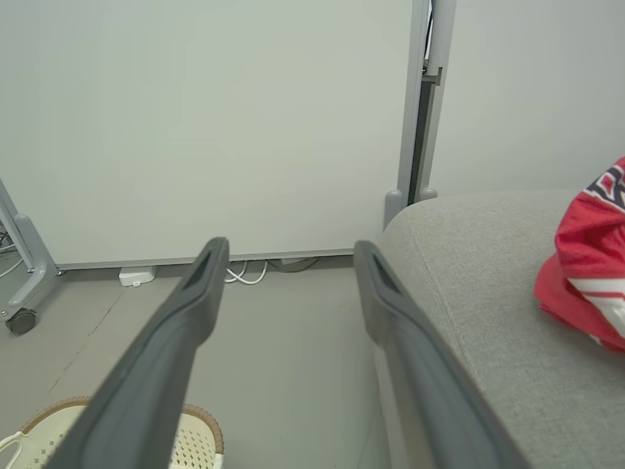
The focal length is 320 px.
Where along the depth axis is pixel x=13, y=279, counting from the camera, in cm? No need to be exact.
92 cm
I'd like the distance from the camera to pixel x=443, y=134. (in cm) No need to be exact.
70 cm
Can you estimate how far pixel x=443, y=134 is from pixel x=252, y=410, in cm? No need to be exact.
68 cm
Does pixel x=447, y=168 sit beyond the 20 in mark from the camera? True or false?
true
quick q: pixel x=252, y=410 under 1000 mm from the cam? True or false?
true
